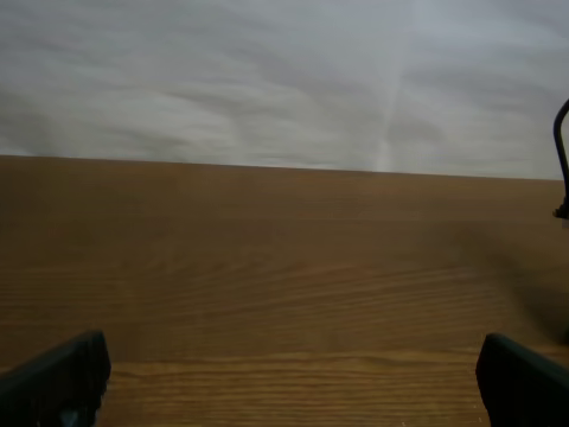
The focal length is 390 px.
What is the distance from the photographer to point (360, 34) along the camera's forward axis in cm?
56.0

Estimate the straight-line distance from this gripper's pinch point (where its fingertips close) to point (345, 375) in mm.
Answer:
230

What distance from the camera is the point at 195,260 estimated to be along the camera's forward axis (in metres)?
0.41

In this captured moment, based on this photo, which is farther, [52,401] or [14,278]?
[14,278]

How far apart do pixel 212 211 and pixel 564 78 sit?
2.019ft

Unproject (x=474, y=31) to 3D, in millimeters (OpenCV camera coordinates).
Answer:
(288, -275, 575)

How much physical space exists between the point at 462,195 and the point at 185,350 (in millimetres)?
510

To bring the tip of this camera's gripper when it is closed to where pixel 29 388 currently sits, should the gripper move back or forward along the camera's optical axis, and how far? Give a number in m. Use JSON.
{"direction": "back", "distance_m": 0.023}

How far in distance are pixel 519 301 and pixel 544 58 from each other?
1.427 feet

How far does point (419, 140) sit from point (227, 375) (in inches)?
20.50

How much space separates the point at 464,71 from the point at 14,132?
69.9 centimetres

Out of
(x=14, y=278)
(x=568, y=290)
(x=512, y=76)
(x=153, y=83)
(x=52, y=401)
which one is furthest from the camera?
(x=512, y=76)

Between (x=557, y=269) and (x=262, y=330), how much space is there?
37.5cm

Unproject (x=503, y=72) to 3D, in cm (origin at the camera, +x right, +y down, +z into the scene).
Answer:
(35.3, -22.7, 61.3)

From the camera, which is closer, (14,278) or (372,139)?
(14,278)

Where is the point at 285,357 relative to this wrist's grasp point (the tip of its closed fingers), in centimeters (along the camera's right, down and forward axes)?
(-0.1, 8.1, 21.6)

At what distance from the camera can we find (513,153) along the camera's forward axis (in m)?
0.69

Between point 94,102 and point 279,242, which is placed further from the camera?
point 94,102

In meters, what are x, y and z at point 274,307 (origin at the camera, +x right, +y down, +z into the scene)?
(-0.009, 0.089, 0.361)

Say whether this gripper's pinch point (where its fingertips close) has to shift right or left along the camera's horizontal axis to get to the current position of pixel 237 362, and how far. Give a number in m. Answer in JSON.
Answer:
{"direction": "left", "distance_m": 0.038}

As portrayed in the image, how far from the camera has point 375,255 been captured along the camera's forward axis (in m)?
0.45

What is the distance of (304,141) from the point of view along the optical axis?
2.088ft

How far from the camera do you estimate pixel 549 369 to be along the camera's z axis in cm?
7.3

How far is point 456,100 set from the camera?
2.061 ft

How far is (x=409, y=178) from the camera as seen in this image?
0.67m

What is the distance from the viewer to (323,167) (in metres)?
0.67

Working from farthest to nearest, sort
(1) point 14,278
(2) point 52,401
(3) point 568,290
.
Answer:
(3) point 568,290
(1) point 14,278
(2) point 52,401
